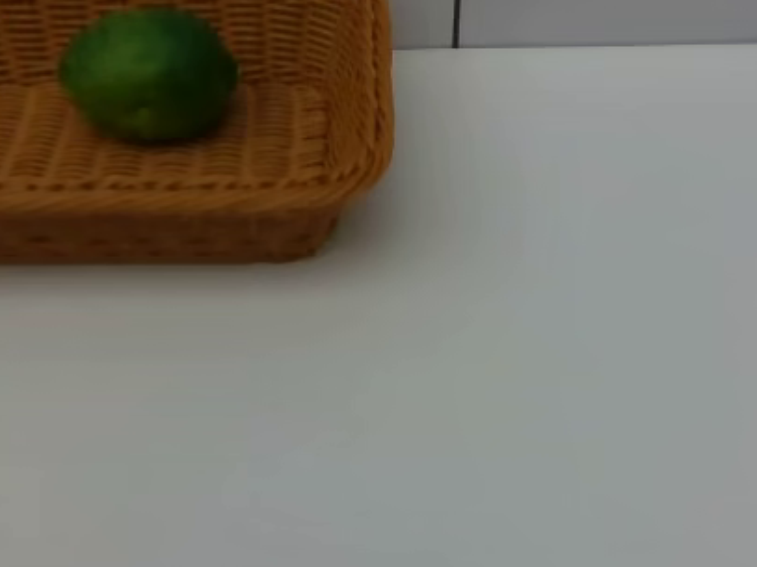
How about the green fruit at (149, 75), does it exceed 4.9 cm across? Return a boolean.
true
